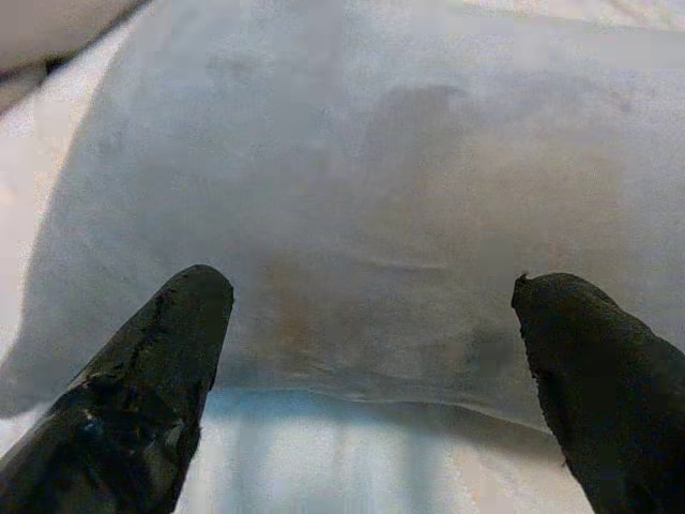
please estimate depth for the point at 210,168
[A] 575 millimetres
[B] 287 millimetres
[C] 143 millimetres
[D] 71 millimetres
C
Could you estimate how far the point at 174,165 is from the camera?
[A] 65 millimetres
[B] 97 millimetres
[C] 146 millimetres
C
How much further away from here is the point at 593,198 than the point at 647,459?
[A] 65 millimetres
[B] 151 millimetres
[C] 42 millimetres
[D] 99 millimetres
A
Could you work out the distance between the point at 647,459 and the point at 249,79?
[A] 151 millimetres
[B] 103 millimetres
A
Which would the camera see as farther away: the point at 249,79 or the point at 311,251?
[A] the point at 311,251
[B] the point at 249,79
B
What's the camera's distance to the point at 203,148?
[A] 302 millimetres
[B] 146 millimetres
B
